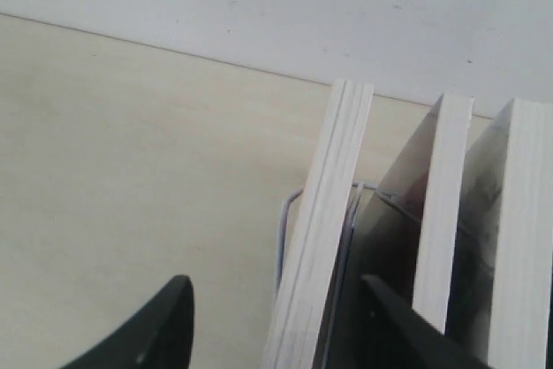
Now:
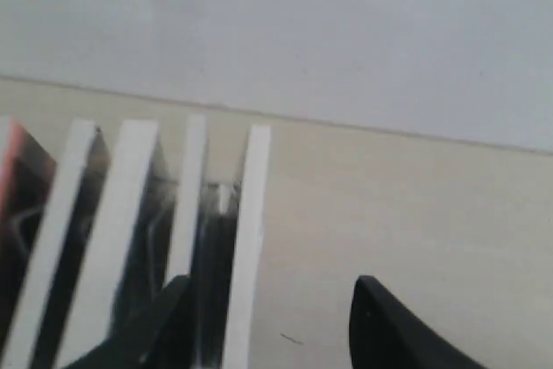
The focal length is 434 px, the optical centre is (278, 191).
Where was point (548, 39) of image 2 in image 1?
out of view
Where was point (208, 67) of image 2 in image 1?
[489, 56]
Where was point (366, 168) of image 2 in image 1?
out of view
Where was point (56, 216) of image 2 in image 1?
[439, 220]
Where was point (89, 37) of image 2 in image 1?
[354, 15]
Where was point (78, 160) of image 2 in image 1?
[457, 145]
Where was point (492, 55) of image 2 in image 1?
out of view
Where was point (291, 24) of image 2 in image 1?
out of view
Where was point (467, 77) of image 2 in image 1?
out of view
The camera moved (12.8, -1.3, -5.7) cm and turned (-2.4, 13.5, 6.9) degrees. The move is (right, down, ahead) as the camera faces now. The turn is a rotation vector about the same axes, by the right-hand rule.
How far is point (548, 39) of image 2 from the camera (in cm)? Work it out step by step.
Match in image 1: out of view, so can't triangulate
Estimated depth: about 32.0 cm
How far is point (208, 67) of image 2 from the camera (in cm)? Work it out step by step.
Match in image 1: (489, 56)
Lens distortion: small
With the camera's turn undone = (489, 56) rotated by (2.4, -13.5, -6.9) degrees = (359, 30)
Shift in x = 359 - 208 = 151 px
Pixels from centre = 359 - 278 = 81 px
Depth = (focal length * move right - pixels from centre * move ahead) / shift = (434 * 12.8 - 81 * (-5.7)) / 151 = (5555.2 - (-461.7)) / 151 = 6016.9 / 151 = 39.8 cm
